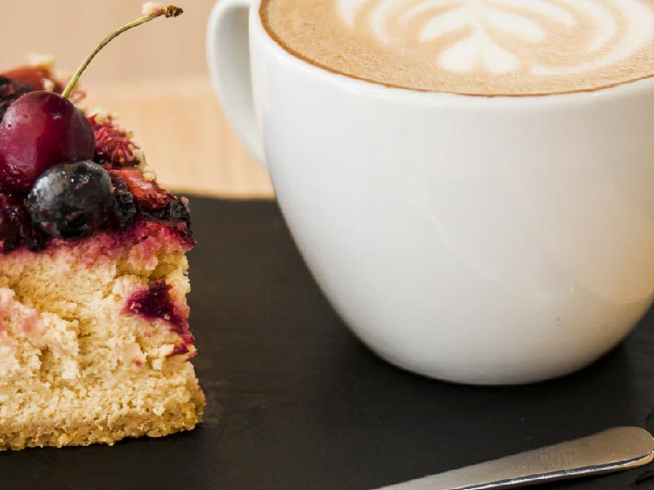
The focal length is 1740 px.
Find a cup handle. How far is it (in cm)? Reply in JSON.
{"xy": [236, 60], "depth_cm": 38.0}
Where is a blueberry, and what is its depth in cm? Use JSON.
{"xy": [72, 199], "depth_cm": 30.7}
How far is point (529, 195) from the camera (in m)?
0.31
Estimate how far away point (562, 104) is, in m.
0.30
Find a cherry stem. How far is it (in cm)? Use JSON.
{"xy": [122, 29], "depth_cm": 32.4}
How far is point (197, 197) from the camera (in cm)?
41.1
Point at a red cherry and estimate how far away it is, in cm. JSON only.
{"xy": [53, 122], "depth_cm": 31.4}
